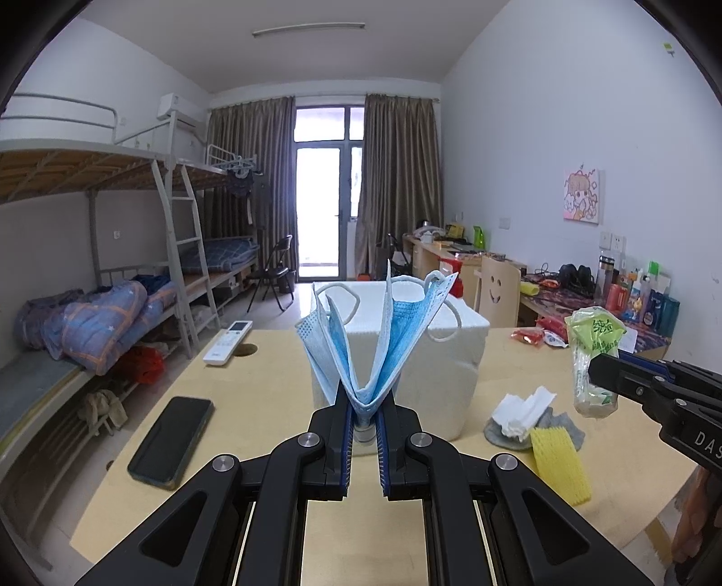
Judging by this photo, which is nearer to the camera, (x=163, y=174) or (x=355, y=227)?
(x=163, y=174)

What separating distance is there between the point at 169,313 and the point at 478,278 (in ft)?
6.228

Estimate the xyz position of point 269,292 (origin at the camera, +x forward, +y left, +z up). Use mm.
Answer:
(3311, 1159, 269)

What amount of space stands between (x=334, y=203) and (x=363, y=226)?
1.754ft

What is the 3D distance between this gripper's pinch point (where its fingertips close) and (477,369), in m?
0.188

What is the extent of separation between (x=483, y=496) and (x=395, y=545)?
193 millimetres

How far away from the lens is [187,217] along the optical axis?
2.948 m

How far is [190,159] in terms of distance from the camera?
108.01 inches

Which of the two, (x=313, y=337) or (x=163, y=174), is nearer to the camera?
(x=313, y=337)

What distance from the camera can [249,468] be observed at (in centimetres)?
6.9

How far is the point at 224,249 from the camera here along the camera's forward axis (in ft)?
9.727

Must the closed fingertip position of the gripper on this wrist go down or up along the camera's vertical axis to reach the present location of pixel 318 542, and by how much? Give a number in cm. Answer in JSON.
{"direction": "down", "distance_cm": 16.8}

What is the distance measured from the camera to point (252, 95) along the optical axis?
9.114 ft

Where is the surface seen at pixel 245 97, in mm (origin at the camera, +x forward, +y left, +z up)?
(2772, 1671, 3076)

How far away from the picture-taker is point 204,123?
277.4 centimetres

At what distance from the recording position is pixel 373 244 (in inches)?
138.35

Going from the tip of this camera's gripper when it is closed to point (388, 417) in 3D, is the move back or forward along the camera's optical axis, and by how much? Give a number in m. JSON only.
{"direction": "back", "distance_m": 0.038}

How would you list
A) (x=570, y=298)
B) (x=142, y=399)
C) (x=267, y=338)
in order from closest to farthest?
1. (x=267, y=338)
2. (x=570, y=298)
3. (x=142, y=399)

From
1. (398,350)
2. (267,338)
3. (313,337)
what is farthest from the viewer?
(267,338)

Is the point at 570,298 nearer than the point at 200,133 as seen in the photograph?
Yes

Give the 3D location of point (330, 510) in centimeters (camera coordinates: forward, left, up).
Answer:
(21.8, 3.2, -18.9)

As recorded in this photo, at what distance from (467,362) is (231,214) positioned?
3.883m

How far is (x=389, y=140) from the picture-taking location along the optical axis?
3.110 metres

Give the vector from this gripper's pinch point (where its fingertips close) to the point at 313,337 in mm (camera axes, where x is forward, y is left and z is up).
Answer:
(9, 25, 23)

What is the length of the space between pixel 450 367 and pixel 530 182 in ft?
6.265

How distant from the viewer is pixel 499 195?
1.972 m

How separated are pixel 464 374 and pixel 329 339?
195 millimetres
